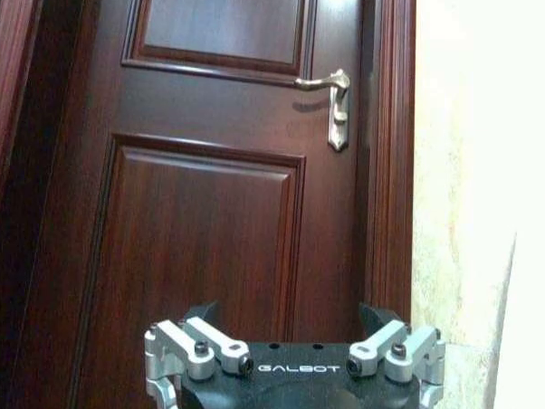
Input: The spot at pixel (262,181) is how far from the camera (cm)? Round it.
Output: Roughly 64 cm
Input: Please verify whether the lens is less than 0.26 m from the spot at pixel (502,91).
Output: No
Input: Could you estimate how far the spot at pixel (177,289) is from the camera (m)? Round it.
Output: Roughly 0.61 m
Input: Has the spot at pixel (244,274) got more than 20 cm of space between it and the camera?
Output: Yes
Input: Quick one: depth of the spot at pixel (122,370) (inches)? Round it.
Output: Roughly 23 in
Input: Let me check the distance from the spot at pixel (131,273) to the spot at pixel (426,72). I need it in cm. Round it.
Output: Roughly 67 cm
